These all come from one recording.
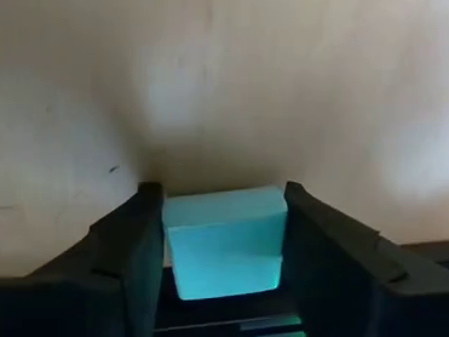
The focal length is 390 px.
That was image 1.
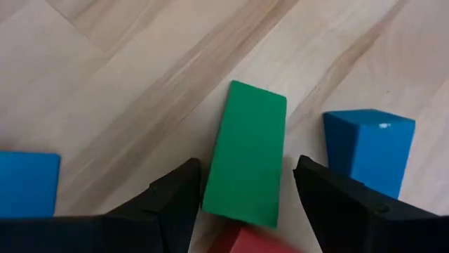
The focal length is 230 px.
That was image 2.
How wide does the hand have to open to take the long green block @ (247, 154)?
I'd estimate 2.9 cm.
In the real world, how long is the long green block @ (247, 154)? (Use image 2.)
6.0 cm or so.
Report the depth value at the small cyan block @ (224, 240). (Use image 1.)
About 9.4 cm.
